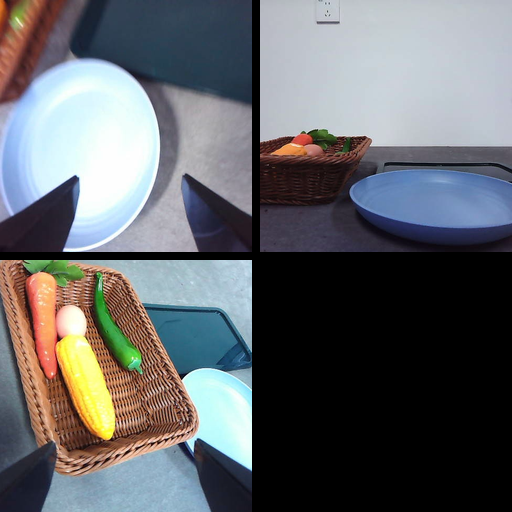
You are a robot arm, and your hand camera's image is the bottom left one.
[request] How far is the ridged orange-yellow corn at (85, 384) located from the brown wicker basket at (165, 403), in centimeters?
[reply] about 11.8 centimeters
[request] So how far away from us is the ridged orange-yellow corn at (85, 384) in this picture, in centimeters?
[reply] about 28.8 centimeters
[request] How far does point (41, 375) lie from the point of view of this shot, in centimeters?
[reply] about 30.0 centimeters
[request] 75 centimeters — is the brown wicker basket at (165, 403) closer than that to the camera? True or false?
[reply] true
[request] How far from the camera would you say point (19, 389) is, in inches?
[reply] about 12.4 inches
